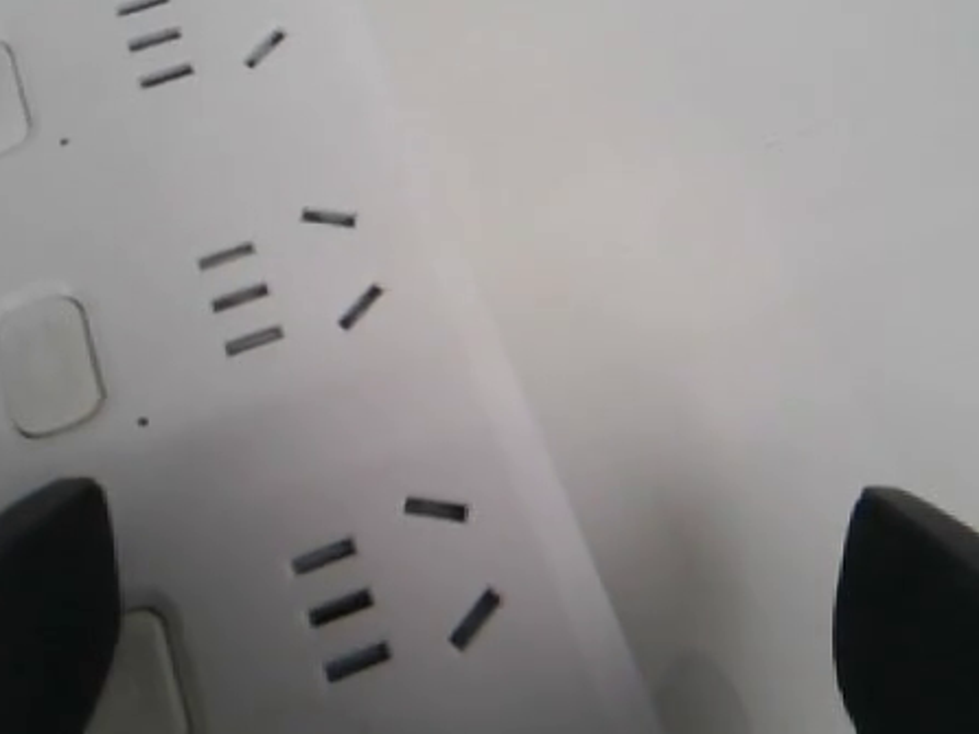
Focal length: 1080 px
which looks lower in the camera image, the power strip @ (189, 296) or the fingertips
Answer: The fingertips.
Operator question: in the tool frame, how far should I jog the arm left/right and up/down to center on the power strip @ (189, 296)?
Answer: 1.3 in left and 1.2 in up.
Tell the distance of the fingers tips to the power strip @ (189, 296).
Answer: About 2.0 in.
